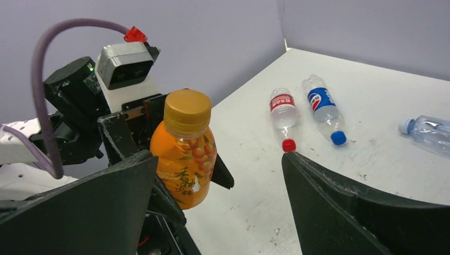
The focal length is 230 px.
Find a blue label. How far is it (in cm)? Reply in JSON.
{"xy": [319, 98], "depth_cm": 59.0}
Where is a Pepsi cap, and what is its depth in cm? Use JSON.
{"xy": [338, 137], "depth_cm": 51.4}
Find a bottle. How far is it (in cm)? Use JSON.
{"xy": [182, 142], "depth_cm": 19.4}
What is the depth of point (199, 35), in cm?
73.7
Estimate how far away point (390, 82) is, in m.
0.615
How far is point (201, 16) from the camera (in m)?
0.716
